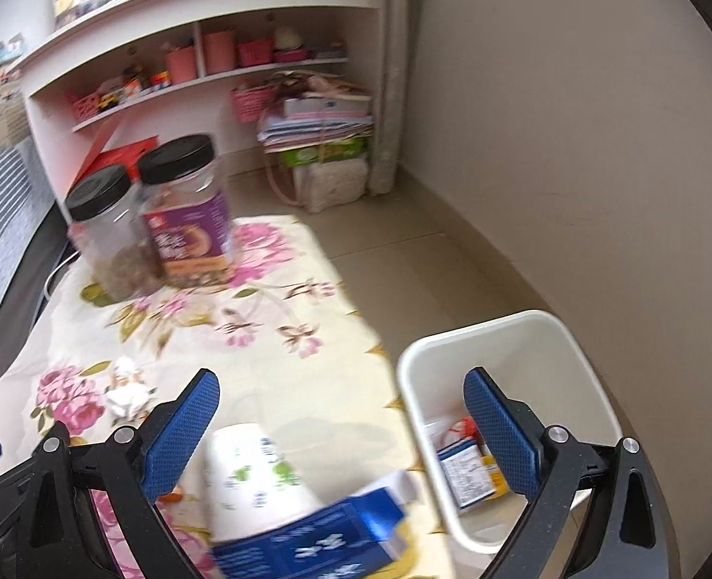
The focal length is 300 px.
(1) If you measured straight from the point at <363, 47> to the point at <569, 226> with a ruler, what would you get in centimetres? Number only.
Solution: 76
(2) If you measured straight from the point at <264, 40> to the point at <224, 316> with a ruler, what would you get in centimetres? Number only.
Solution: 92
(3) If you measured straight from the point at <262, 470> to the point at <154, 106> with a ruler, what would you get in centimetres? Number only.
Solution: 121
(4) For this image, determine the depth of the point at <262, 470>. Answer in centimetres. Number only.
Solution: 17
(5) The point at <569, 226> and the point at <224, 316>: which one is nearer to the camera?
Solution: point at <224, 316>
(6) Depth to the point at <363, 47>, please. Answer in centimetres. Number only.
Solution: 70
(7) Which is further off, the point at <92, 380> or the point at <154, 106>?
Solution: point at <154, 106>
